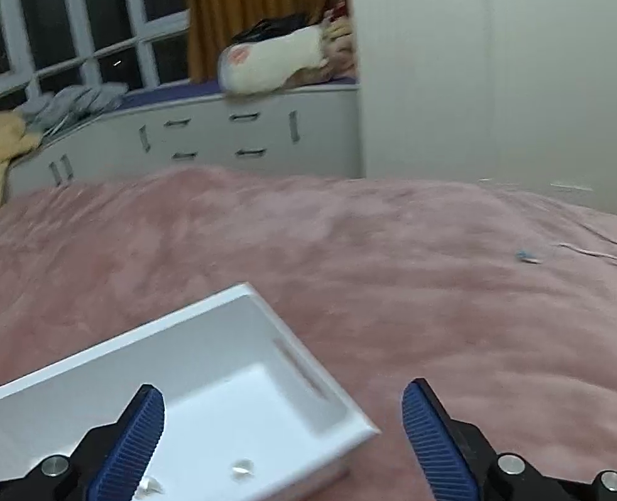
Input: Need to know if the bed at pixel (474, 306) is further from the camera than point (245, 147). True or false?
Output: false
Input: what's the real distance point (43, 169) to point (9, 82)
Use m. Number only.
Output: 0.90
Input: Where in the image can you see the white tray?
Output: (46, 400)
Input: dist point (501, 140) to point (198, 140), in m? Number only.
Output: 1.29
